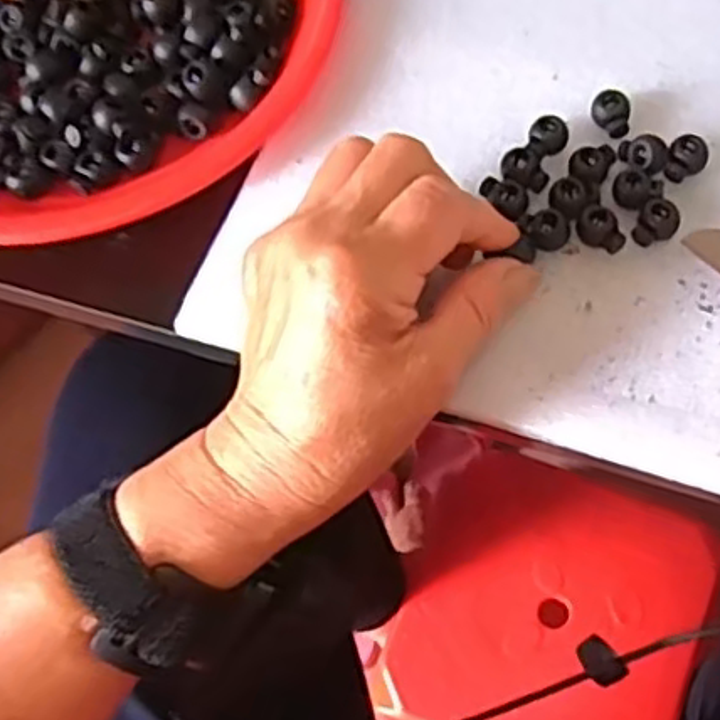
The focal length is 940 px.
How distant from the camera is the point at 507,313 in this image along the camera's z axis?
33.9cm

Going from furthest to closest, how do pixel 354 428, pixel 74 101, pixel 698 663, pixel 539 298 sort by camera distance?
pixel 698 663 > pixel 74 101 > pixel 539 298 > pixel 354 428

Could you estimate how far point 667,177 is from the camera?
0.356 metres

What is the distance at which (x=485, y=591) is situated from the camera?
783 millimetres

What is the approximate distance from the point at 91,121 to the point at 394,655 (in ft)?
1.697

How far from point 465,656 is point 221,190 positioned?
50.9 cm

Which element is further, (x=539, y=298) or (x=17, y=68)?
(x=17, y=68)

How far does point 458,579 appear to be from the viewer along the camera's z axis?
31.18 inches

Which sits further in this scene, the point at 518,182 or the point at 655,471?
the point at 518,182

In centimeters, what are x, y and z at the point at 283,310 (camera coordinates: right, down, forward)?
(-2.2, -1.5, 30.2)

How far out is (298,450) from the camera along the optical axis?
11.90 inches

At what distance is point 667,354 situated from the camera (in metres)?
0.331

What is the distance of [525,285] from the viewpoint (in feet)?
1.118

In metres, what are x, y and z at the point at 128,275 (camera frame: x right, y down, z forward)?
(-0.091, -0.034, 0.404)

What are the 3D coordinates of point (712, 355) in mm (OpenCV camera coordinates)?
(128, -2, 328)

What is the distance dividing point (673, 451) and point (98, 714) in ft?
0.690

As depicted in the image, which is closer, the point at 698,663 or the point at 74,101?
the point at 74,101

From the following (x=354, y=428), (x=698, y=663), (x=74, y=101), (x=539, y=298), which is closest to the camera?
(x=354, y=428)

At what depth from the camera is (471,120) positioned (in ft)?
1.282

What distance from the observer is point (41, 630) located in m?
0.303

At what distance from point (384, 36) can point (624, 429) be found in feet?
0.673

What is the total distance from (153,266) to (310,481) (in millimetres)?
136

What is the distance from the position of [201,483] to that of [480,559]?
522mm
